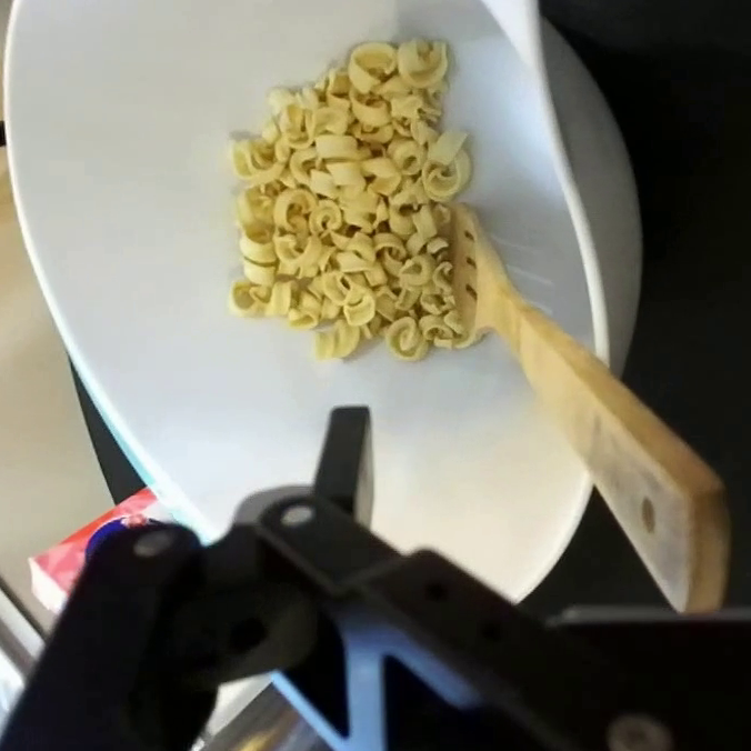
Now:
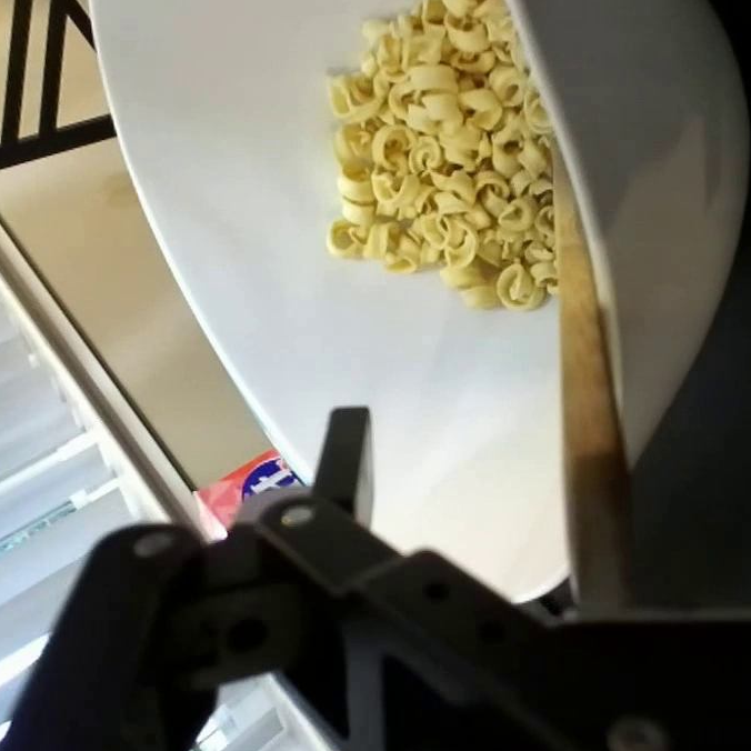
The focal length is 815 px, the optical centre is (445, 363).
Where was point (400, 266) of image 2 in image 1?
[303, 321]
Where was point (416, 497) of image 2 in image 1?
hidden
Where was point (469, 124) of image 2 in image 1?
[369, 190]
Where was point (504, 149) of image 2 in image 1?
[401, 211]
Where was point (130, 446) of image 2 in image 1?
out of view
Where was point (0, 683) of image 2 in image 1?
out of view
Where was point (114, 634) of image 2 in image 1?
on the gripper
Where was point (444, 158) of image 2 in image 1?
[344, 220]
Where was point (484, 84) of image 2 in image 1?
[383, 154]
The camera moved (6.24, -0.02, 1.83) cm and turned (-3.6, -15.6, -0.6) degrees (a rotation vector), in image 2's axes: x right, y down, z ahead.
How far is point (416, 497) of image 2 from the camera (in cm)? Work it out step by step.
In image 1: hidden, so can't triangulate
Estimated depth ≈ 38.0 cm
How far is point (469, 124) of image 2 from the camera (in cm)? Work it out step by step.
In image 1: (369, 190)
Lens distortion: small
Without the rotation = (369, 190) rotated by (3.6, 15.6, 0.6) degrees = (596, 133)
Parallax in x = 596 - 469 = 127 px
Pixels from centre = 596 - 445 = 151 px
Depth = (focal length · move right - pixels from centre · move ahead) / parallax = (815 · 6.24 - 151 · 1.83) / 127 = (5085.6 - 276.33) / 127 = 4809.27 / 127 = 37.9 cm
